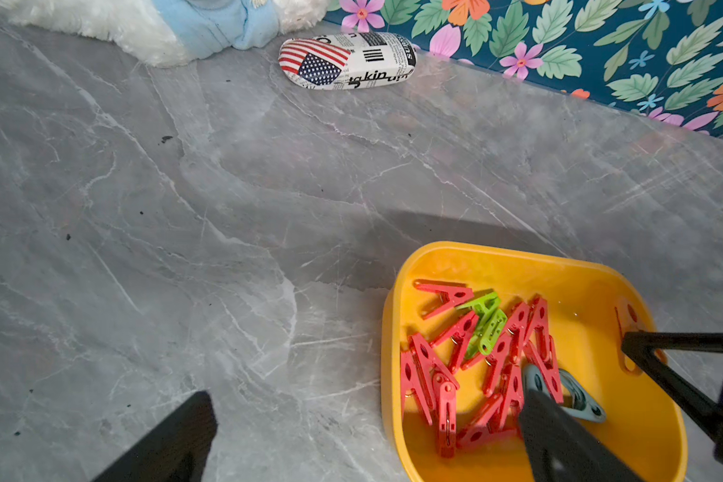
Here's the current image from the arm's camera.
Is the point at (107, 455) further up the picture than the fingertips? No.
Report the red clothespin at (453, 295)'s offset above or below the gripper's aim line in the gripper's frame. Down 9.8 cm.
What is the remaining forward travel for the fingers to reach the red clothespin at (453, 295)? Approx. 17.3 cm.
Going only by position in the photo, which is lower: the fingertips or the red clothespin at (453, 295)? The fingertips.
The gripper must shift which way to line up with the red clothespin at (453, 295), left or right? Right.
